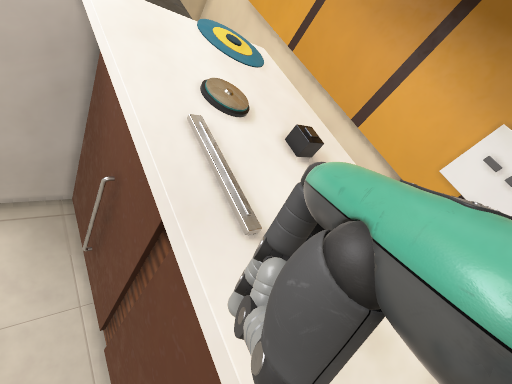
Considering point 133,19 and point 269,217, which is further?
point 133,19

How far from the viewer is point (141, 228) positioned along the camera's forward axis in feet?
2.023

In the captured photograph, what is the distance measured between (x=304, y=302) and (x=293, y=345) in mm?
17

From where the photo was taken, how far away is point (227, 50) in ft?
2.787

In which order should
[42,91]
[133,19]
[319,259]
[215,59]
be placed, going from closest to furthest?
1. [319,259]
2. [133,19]
3. [215,59]
4. [42,91]

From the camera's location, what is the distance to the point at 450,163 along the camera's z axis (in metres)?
0.924

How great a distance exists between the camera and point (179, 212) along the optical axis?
388 millimetres

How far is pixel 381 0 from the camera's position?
1066 millimetres

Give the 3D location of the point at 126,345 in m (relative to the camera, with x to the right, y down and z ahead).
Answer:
(-0.340, 0.403, 0.741)

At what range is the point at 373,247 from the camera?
3.40 inches

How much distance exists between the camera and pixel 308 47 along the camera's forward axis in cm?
132.1

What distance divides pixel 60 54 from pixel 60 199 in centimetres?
67.8

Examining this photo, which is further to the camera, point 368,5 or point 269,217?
point 368,5

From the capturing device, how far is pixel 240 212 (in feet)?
1.418

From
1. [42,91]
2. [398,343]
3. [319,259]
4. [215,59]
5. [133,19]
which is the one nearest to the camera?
[319,259]

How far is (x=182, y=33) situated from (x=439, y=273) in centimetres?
87.3

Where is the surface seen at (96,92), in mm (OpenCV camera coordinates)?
(-464, -290, 822)

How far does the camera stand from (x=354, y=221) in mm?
104

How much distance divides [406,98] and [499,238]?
3.696 ft

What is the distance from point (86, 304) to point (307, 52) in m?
1.401

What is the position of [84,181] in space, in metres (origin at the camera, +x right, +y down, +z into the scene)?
(-0.606, -0.037, 0.999)

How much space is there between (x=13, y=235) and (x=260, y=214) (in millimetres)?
1080

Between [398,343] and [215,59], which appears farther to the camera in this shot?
[215,59]
